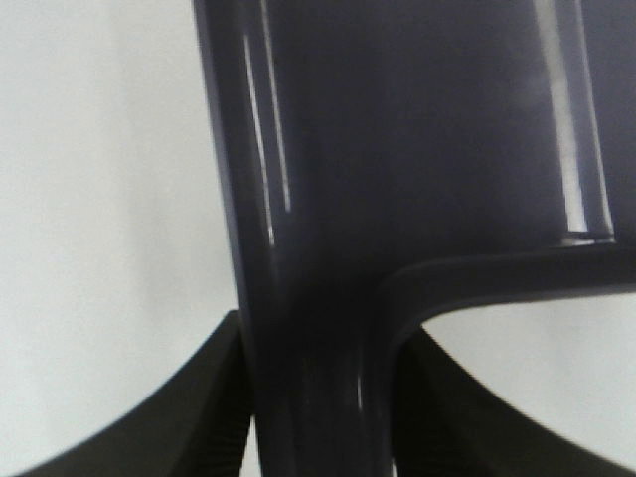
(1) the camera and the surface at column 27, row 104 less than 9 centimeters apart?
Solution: No
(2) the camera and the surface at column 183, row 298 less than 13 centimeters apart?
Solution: No
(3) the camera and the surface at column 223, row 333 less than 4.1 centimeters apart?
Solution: No
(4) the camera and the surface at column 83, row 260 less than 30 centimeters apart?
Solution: Yes
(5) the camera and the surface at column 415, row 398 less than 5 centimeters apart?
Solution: No
